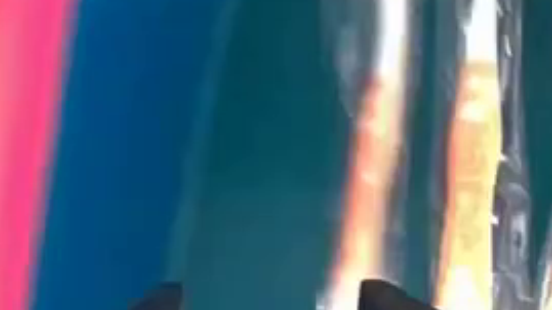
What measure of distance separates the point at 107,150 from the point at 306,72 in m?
0.056

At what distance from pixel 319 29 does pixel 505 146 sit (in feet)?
0.173

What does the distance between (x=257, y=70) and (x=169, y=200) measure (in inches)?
1.66

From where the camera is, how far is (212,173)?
0.185 metres

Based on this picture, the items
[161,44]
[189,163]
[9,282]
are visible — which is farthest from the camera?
[9,282]

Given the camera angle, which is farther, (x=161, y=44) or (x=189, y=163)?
(x=189, y=163)

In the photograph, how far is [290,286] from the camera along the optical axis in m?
0.184

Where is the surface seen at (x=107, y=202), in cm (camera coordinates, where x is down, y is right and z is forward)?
(1.1, -3.9, 15.3)

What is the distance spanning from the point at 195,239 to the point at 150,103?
0.158ft

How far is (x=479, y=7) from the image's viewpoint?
15.2cm

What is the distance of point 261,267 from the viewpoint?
0.186 metres

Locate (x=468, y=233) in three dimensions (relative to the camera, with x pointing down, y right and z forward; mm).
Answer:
(18, 45, 160)

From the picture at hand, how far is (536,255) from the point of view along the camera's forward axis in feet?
0.522

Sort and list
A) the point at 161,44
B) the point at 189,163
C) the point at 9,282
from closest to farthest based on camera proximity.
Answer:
the point at 161,44 → the point at 189,163 → the point at 9,282

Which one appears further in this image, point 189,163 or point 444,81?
point 189,163

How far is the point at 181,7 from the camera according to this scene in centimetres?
15.8

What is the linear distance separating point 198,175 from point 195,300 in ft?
0.122

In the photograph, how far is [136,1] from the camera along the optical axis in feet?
0.462

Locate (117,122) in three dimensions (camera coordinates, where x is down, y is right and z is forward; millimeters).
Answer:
(-7, -35, 148)

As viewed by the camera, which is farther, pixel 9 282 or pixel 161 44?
pixel 9 282

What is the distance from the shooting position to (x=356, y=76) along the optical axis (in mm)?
167

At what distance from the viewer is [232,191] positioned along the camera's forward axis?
184 millimetres

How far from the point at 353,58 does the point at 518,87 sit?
38 millimetres
